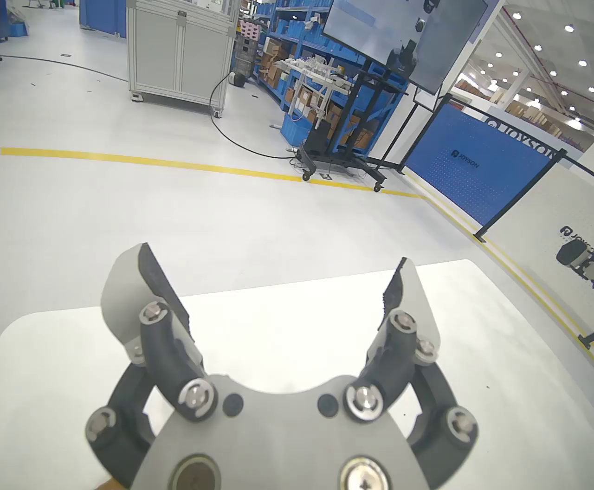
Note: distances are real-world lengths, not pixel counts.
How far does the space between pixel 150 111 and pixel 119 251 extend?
1884 mm

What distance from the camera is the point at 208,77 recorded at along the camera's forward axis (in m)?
2.242

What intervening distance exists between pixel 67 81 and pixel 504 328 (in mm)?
3588

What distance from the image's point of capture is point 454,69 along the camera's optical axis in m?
2.474

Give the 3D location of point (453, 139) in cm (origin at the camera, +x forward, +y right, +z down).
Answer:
(275.3, 220.2, -141.6)

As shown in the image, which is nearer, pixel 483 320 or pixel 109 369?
pixel 109 369

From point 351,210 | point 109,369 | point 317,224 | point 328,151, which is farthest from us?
point 328,151

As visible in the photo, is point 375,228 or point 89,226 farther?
point 375,228

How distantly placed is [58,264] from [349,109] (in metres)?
2.449

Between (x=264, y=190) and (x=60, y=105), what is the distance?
184.0cm

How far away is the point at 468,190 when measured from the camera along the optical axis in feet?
8.634

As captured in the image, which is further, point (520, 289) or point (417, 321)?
point (520, 289)

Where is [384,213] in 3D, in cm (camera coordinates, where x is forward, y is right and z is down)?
(217.9, 100.0, -35.0)

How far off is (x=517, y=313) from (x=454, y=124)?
3224 mm

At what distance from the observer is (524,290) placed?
2087 millimetres

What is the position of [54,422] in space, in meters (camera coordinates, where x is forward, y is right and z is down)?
(0.161, -0.192, 0.145)

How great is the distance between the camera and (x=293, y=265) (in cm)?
128.1

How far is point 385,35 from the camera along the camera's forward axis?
1.580 meters

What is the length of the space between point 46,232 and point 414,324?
1367 millimetres

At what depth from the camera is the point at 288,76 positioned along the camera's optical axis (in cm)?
382.1

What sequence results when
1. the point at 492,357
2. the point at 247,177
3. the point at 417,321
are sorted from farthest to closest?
the point at 247,177 > the point at 492,357 > the point at 417,321

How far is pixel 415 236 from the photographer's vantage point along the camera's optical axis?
6.749ft

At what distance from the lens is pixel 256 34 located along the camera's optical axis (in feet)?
13.694
